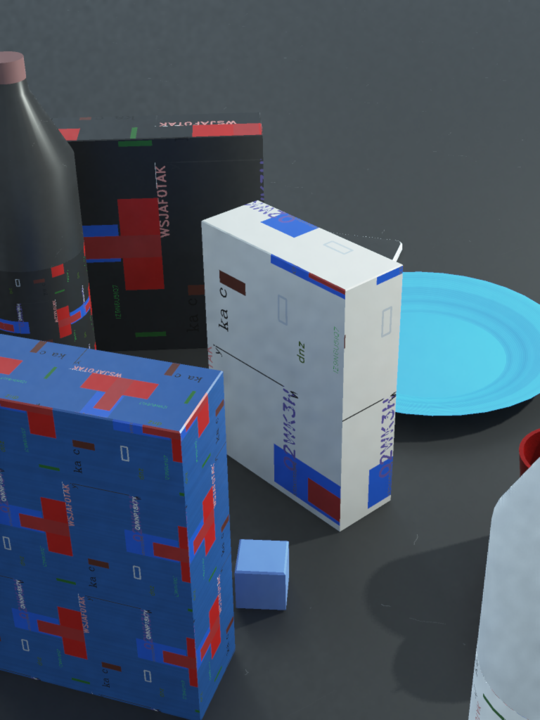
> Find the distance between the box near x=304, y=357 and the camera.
79 centimeters
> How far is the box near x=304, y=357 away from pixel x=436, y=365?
27 centimeters
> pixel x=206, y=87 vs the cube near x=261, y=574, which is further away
pixel x=206, y=87
